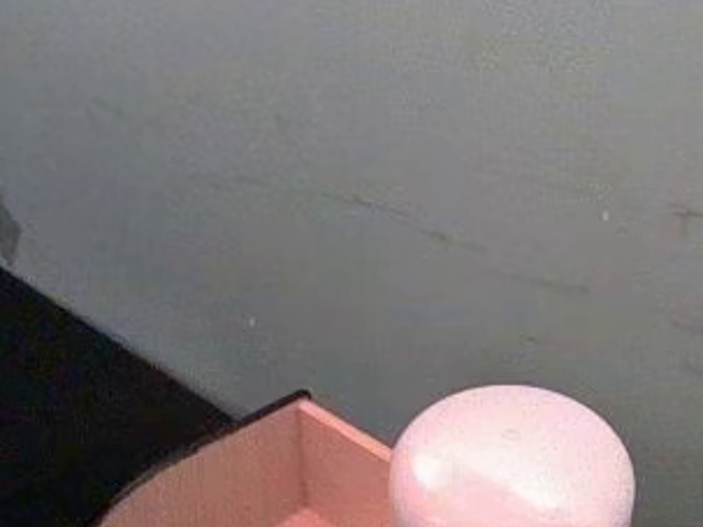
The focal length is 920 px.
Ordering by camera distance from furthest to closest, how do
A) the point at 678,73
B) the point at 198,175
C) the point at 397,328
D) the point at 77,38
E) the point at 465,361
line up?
the point at 77,38, the point at 198,175, the point at 397,328, the point at 465,361, the point at 678,73

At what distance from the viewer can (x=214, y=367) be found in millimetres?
615

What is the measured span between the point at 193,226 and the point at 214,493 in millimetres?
246

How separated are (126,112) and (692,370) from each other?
385mm

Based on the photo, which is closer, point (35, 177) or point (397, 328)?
point (397, 328)

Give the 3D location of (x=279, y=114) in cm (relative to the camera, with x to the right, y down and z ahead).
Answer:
(-3.5, -7.3, 47.0)

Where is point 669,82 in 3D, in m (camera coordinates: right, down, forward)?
(0.108, -0.062, 0.305)

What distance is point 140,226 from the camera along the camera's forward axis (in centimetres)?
62.1

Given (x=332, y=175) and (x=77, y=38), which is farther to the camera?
(x=77, y=38)

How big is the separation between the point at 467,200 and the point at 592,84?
0.277 ft

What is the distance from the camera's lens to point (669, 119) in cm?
30.9

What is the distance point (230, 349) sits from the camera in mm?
590

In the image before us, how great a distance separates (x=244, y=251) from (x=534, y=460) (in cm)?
42.8

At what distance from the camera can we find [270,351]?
1.819 ft

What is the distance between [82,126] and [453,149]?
0.329 meters

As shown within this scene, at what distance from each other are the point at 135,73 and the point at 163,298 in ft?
0.503

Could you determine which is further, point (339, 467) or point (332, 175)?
point (332, 175)

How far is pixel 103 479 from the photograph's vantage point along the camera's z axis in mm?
557

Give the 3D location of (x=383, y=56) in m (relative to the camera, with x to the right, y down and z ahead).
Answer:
(0.015, -0.089, 0.402)

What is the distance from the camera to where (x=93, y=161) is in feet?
2.086

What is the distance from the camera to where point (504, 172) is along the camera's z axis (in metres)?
0.372

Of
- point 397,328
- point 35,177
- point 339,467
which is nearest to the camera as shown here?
point 339,467

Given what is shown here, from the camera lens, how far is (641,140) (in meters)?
0.320
